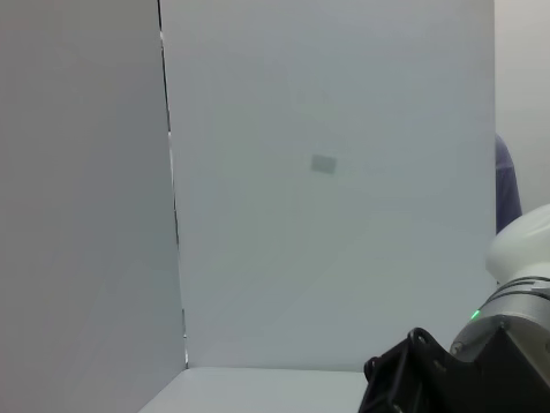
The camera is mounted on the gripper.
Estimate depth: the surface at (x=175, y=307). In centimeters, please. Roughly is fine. 92 cm.
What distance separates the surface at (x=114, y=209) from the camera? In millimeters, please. 773 mm.
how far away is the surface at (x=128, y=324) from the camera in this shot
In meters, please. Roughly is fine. 0.79 m.
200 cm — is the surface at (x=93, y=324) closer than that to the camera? Yep.
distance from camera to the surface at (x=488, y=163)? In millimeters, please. 845 mm.
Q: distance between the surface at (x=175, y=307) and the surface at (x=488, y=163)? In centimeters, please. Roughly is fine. 43 cm.
